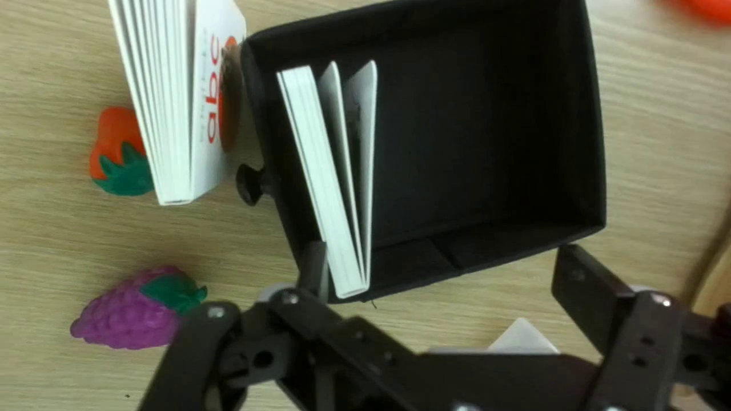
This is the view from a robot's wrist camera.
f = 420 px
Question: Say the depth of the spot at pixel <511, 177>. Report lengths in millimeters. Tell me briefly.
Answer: 276 millimeters from the camera.

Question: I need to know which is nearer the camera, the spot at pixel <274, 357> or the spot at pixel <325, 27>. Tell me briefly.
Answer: The spot at pixel <274, 357>, it seems.

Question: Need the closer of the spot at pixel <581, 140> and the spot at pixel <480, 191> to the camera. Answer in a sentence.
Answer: That's the spot at pixel <581, 140>.

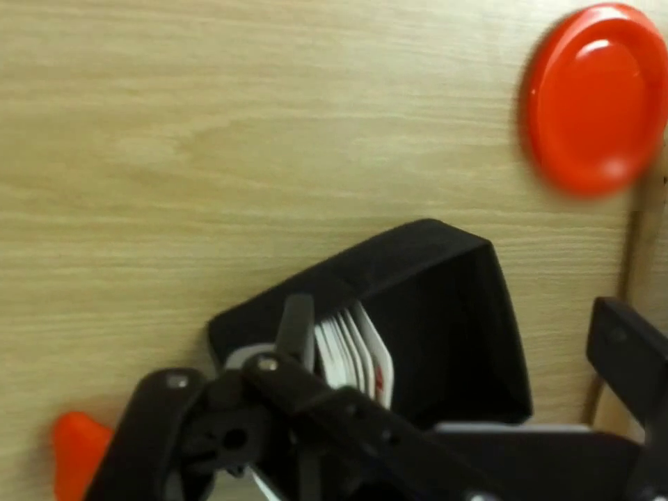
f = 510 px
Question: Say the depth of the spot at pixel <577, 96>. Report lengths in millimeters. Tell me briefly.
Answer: 363 millimeters from the camera.

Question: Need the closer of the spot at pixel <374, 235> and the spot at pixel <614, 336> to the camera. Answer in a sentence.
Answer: That's the spot at pixel <614, 336>.

